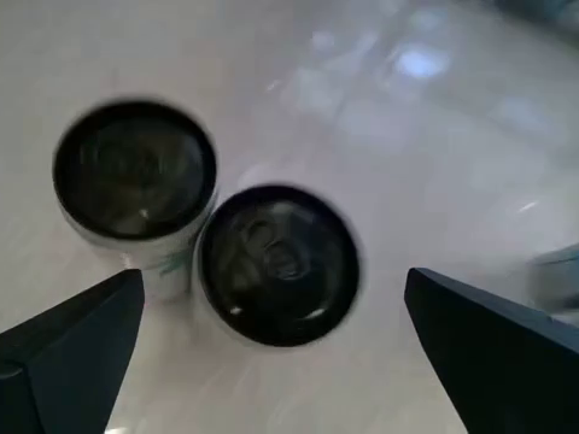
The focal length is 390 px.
Prompt: I'm the arm. In my wrist camera, how far is the can near [134, 158] above or below where I'm pointing? (in inches) Format: JSON Positive means up.
Response: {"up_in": 1.1}

Prompt: How far forward, along the gripper's axis, is the can near [134, 158] from the tips of the jaws? (in inches) Format: JSON
Response: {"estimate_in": 1.4}

Prompt: The can near [134, 158] sits on which side of the fingers, left or right? Format: JSON
Response: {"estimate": "left"}

